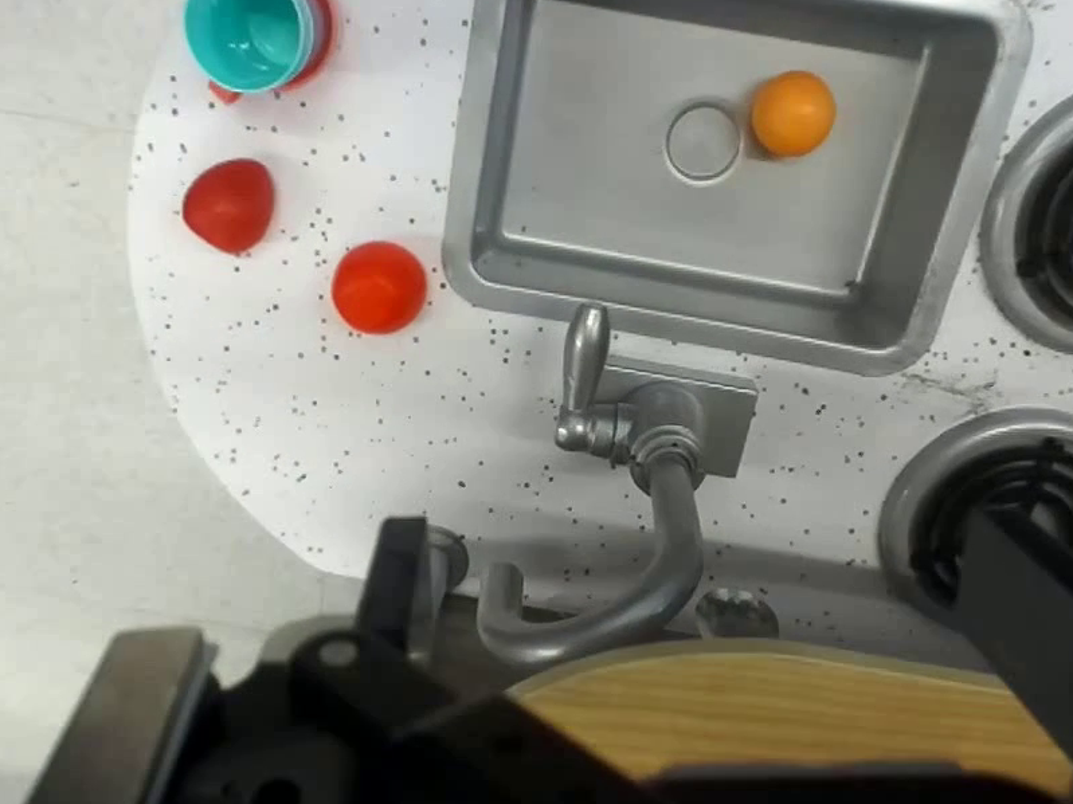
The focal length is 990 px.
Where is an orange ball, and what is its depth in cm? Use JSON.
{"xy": [791, 112], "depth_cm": 49.3}
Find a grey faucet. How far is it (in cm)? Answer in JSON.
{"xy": [672, 530], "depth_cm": 40.4}
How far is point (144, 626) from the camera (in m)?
1.274
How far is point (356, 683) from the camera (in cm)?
10.8
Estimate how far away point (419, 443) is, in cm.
53.8
